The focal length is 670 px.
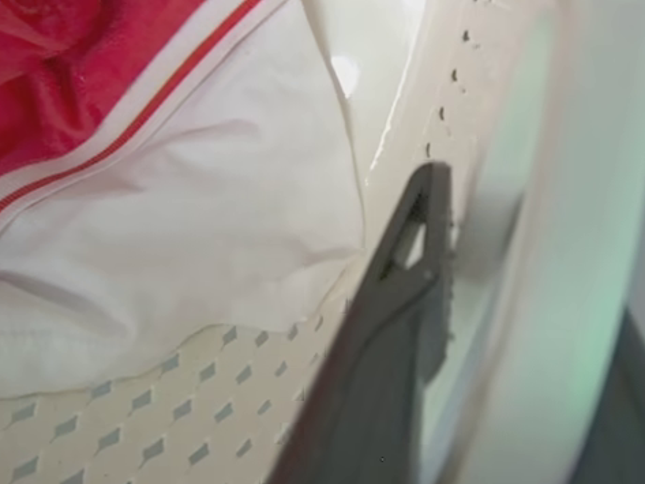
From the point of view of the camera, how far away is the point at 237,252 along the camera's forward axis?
0.24 m

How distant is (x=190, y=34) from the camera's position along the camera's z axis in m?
0.23

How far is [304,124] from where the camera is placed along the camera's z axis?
238 mm

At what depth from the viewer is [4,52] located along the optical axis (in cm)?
22.3

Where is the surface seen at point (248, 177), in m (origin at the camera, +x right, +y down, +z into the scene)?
(-0.025, -0.022, 0.238)

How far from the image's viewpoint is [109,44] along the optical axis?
233 millimetres

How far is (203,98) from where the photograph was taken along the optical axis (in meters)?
0.24

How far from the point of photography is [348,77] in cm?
24.3

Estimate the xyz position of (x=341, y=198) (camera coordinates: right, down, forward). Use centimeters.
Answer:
(0.6, -1.6, 24.1)

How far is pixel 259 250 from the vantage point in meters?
0.24

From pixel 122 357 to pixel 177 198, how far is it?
0.05 meters

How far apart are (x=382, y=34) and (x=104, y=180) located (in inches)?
4.14

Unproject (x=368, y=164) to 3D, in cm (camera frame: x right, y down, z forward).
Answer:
(1.6, -2.8, 24.7)

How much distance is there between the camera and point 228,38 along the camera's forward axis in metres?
0.23
